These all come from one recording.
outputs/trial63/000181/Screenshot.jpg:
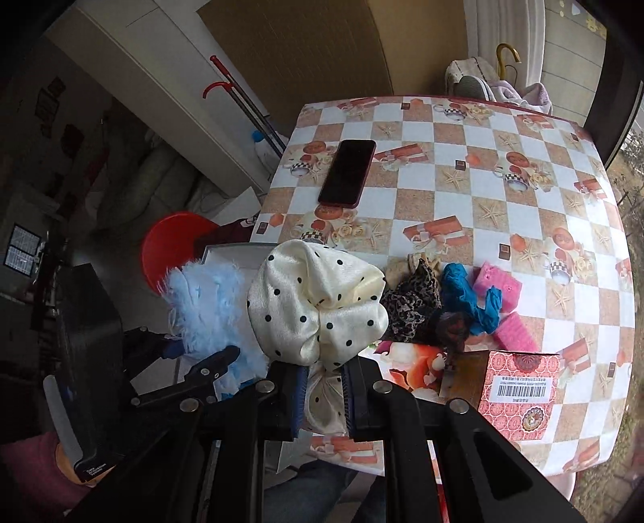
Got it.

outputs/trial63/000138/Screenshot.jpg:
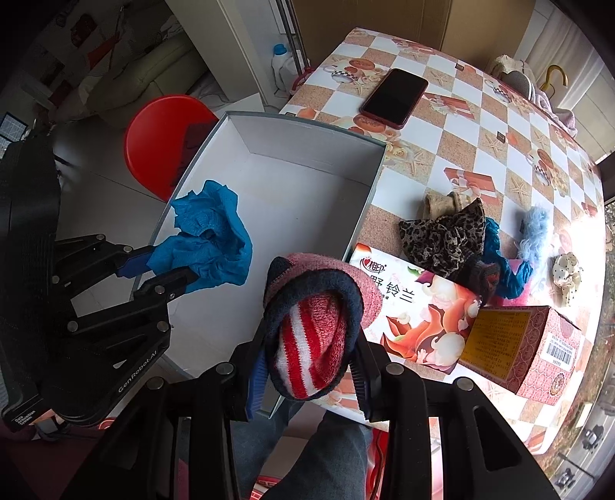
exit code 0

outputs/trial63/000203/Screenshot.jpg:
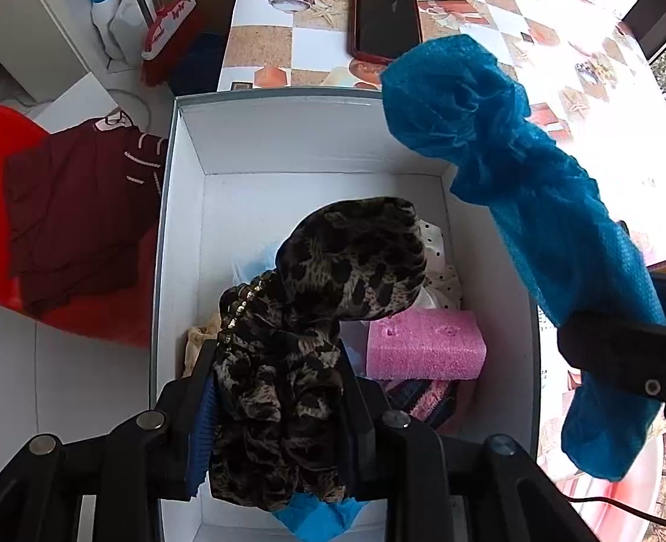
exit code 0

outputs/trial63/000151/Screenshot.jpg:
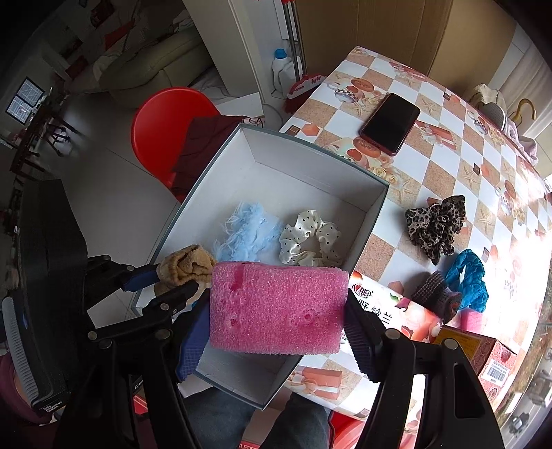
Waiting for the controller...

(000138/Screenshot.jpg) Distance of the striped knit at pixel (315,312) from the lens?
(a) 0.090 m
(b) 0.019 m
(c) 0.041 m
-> a
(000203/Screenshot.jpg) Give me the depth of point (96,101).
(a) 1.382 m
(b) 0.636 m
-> b
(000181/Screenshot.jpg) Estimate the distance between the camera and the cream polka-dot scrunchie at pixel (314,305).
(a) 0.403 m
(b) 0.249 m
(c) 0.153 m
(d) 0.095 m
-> d
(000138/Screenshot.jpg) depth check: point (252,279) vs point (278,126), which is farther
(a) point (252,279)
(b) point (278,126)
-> a
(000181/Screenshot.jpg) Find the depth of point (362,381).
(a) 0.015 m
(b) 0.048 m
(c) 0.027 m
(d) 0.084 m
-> d
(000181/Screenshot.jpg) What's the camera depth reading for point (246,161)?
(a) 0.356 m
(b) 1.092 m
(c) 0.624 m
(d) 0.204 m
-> b
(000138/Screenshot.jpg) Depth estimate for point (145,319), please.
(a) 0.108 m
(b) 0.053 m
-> a
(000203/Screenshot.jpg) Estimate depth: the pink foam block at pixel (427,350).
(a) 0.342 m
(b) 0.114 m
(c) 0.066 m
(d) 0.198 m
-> d
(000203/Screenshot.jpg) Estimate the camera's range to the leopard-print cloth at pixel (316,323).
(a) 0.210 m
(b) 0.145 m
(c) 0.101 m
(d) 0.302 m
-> c
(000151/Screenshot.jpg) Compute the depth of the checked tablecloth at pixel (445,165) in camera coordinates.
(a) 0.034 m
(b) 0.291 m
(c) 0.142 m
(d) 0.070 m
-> b
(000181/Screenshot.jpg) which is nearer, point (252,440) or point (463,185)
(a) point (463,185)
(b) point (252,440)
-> b
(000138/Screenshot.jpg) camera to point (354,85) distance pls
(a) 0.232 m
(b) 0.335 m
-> b
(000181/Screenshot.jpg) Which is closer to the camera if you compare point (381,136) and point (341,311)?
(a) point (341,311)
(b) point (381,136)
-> a
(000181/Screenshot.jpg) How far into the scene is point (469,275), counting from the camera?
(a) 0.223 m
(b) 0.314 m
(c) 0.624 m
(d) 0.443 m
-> b
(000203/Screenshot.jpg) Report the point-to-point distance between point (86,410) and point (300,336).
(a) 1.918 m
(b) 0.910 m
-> b
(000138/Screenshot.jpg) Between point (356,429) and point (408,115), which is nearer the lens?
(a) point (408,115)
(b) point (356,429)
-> a
